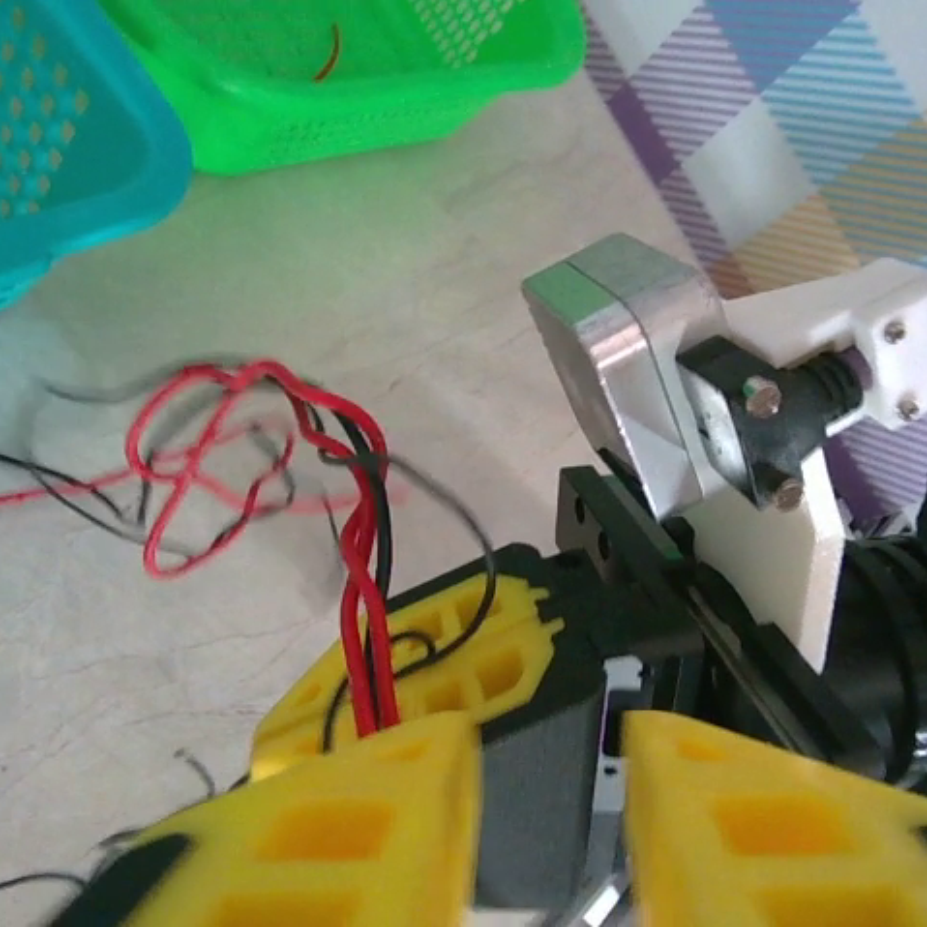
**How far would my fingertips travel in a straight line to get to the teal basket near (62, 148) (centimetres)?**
Roughly 27.4 cm.

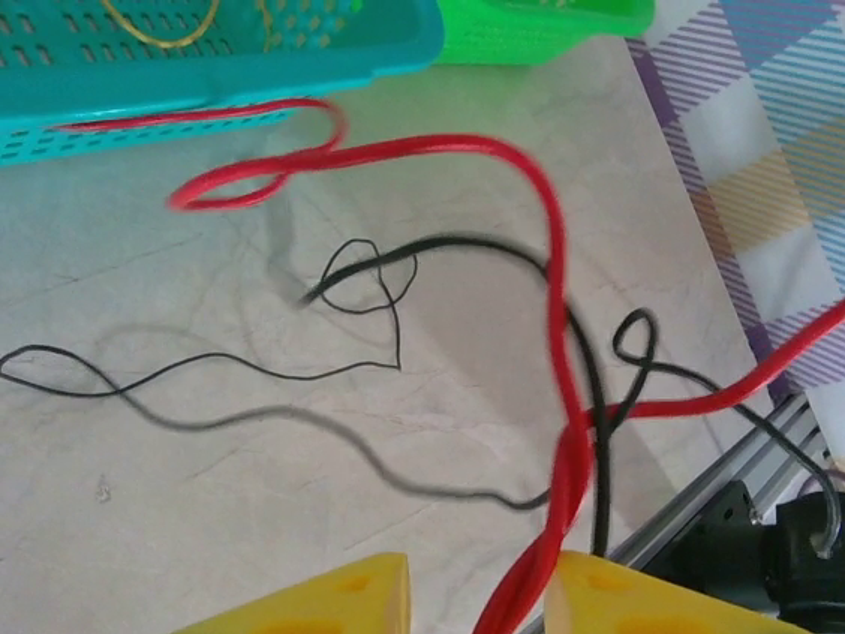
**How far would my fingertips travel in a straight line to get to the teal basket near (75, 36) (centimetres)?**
Roughly 31.9 cm.

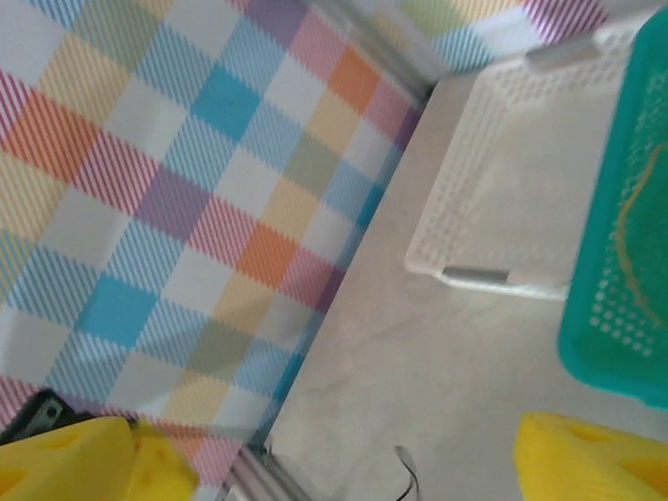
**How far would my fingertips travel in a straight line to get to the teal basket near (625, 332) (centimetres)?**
Roughly 36.6 cm.

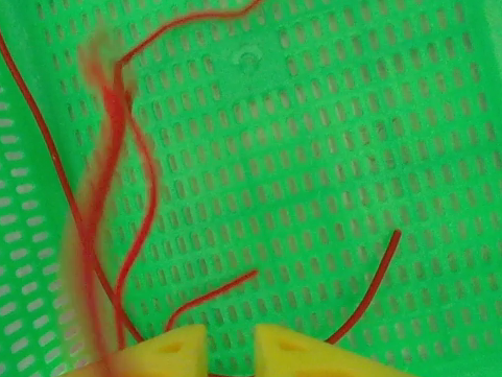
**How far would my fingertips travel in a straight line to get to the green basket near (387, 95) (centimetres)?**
Roughly 11.9 cm.

